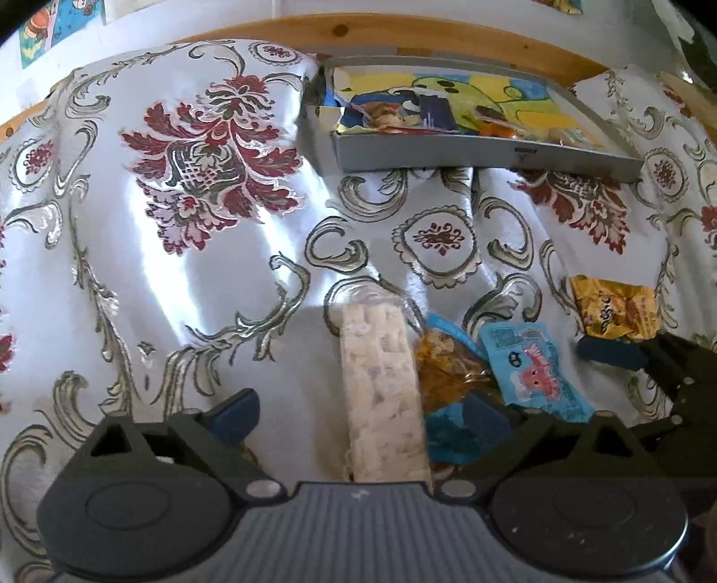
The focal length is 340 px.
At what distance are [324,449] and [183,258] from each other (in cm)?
14.8

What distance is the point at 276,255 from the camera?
0.696 feet

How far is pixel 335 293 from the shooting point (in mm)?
204

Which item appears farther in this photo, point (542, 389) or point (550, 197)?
point (550, 197)

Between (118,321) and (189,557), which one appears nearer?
(189,557)

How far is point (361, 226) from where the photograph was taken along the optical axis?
0.26m

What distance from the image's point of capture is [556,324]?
222 mm

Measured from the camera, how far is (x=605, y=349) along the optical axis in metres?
0.18

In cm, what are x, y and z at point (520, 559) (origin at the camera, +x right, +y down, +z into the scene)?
(2.6, 4.1, 3.9)

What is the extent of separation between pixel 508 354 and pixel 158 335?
209 millimetres

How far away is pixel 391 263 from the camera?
219mm

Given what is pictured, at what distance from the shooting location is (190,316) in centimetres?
17.5

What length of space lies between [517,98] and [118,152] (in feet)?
1.63

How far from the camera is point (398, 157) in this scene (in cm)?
25.9

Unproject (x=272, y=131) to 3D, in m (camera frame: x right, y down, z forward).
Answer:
(-0.076, -0.153, 0.247)

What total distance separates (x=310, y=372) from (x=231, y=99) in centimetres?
25.1

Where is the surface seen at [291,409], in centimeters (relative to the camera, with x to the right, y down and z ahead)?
(-3.8, 5.4, 17.4)

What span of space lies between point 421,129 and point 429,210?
69mm

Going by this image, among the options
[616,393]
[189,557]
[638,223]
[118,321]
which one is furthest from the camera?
[638,223]

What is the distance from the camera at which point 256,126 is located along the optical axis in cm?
24.3

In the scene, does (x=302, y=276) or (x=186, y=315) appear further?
(x=302, y=276)

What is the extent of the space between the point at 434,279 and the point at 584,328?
13.3 cm

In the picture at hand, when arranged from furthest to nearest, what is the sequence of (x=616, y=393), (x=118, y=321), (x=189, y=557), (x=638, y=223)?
(x=638, y=223) → (x=616, y=393) → (x=118, y=321) → (x=189, y=557)
